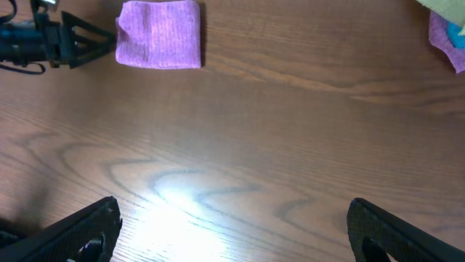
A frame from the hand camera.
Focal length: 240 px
How far is the purple cloth at <157, 25> from my fingertips?
[A] 2.8 inches
[B] 16.4 inches
[C] 9.1 inches
[D] 5.0 inches
B
